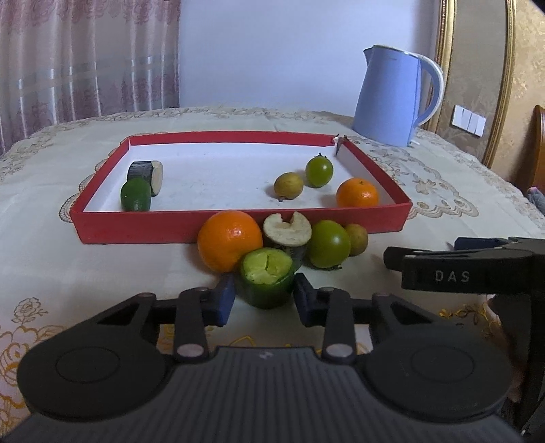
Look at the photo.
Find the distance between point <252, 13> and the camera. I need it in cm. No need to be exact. Approx. 89 centimeters
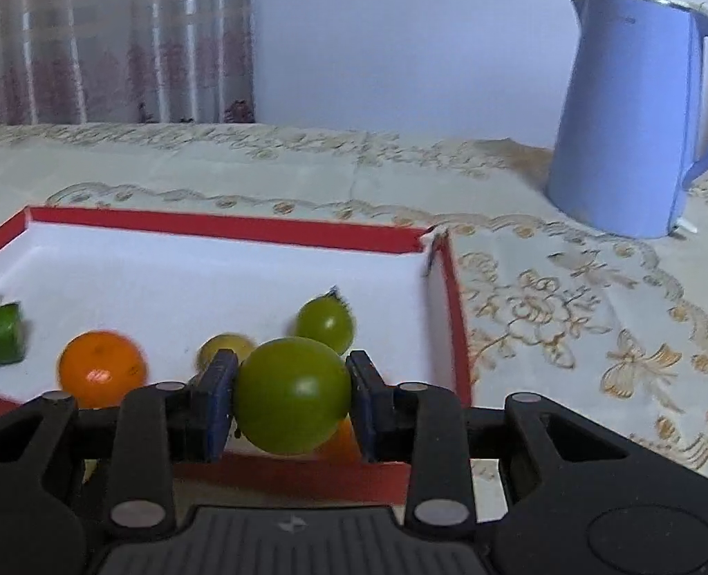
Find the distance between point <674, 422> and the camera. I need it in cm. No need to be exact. Approx. 24 centimeters
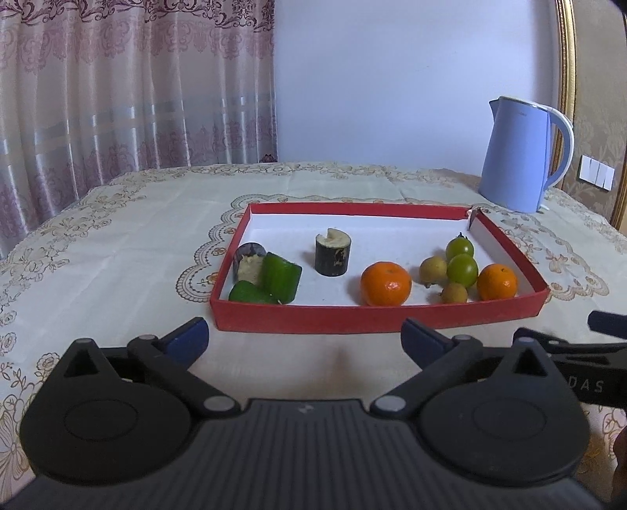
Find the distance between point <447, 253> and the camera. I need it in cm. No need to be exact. Approx. 30 centimeters
